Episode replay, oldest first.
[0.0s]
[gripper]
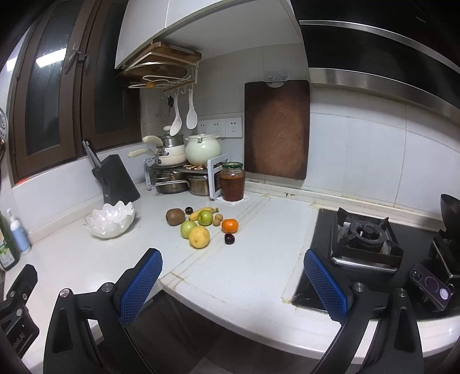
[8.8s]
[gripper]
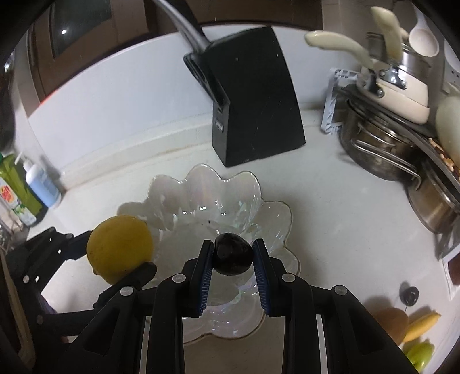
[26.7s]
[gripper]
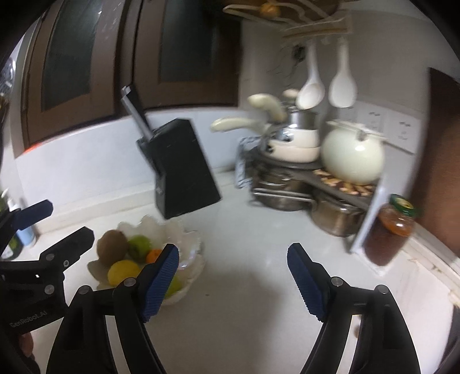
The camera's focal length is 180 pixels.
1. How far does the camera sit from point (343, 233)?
About 366 mm.
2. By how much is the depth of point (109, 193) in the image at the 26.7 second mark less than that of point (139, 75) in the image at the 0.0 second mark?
89 mm.
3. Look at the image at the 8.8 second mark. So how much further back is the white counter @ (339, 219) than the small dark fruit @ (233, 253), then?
About 114 mm.
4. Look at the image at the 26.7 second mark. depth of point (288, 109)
About 372 mm.
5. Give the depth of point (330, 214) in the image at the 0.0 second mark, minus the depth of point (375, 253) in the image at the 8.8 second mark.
393 mm.
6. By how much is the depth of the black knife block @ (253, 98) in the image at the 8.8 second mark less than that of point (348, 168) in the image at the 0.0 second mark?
341 mm.
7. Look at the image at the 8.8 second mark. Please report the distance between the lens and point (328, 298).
About 64 mm.
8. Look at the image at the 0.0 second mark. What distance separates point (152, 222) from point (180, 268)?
About 262 mm.
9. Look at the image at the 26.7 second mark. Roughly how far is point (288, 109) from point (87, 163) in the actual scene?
About 530 mm.
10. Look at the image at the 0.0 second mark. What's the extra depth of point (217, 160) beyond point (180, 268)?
About 326 mm.
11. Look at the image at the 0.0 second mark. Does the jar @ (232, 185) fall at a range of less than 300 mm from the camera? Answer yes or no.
No.
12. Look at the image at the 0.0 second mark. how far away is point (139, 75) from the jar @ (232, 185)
About 592 mm.
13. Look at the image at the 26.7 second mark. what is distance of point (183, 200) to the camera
About 423 mm.
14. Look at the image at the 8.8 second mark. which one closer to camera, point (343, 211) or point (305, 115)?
Point (343, 211).
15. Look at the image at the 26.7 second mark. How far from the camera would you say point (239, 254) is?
About 333 mm.
